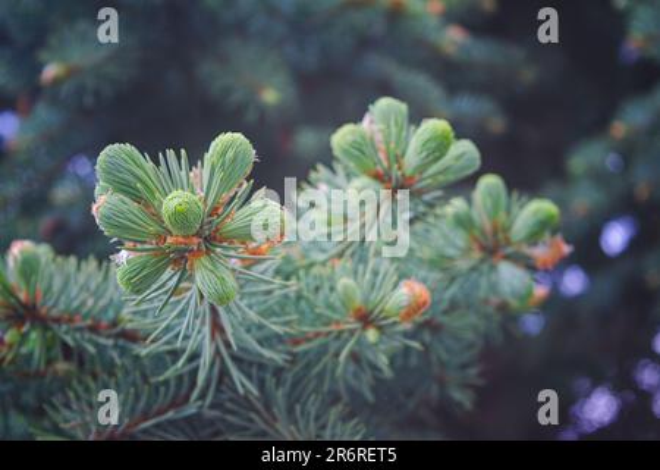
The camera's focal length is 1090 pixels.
Distance between the bud at (125, 219) and the reddish bud scale at (415, 300) please
Tell me briefly.
Looks like 10.2 centimetres.
Checking: how far is the surface at (109, 301) from the surface at (270, 213)? Tell me briefly.
About 9.8 centimetres.
For this image, is the camera closer to the surface at (109, 301) or not, when compared with the surface at (270, 213)?
no
Measure the surface at (162, 244) to the surface at (31, 298), straight line. Tell me briefly.
Just about 7.9 centimetres.
Looking at this photo, what's the depth of the bud at (125, 219)? Answer in a sentence.
The camera is 31.3 centimetres from the bud at (125, 219).
Say the depth of the reddish bud scale at (415, 300). Tell me briefly.
35.9 centimetres from the camera.
The surface at (162, 244) or the surface at (31, 298): which one is farther away from the camera? Answer in a sentence.
That's the surface at (31, 298).
